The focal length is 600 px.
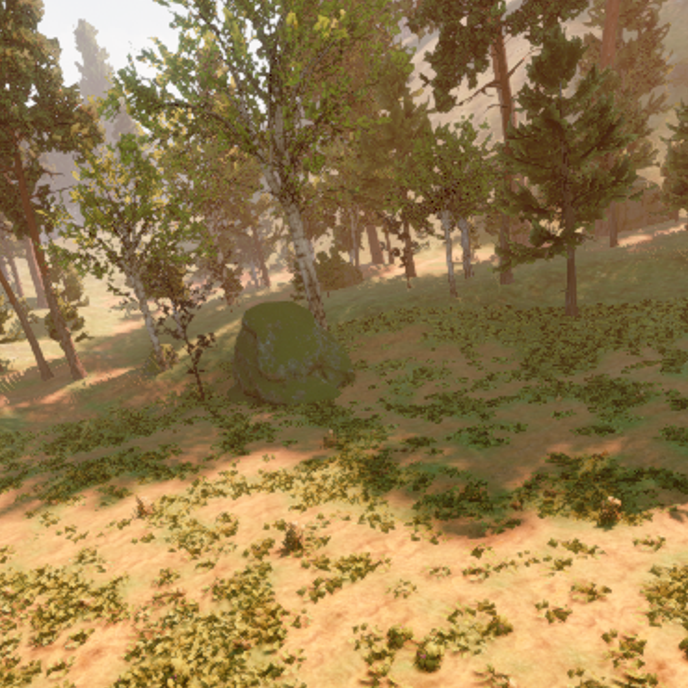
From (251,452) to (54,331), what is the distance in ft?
95.5

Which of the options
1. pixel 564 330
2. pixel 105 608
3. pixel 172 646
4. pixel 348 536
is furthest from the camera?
pixel 564 330

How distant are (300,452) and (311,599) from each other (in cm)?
1014

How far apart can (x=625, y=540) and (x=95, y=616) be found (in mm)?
14338

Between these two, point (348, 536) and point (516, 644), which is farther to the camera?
point (348, 536)

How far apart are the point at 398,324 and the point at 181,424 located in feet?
49.8

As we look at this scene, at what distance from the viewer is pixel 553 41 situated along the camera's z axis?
32.2 metres

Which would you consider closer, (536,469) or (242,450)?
(536,469)

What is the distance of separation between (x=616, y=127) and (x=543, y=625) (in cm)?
2614

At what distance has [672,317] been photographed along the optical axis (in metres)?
33.9

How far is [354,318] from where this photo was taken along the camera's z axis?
133ft

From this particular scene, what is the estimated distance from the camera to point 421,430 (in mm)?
25666

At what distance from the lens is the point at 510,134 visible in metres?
33.7

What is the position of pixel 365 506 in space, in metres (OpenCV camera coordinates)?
(0.67, 5.42, 19.12)

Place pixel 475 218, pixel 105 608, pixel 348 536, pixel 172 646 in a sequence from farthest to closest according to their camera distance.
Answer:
pixel 475 218, pixel 348 536, pixel 105 608, pixel 172 646

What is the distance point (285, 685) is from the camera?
11.6 metres

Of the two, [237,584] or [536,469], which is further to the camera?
[536,469]

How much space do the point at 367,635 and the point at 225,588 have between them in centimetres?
441

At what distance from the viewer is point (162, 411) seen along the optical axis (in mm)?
35003

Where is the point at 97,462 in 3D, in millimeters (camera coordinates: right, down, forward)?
(-11431, 5487, 26037)

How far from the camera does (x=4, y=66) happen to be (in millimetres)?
36174

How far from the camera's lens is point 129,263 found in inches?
1586

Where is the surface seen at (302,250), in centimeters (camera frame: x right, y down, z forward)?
(-275, -546, 3802)
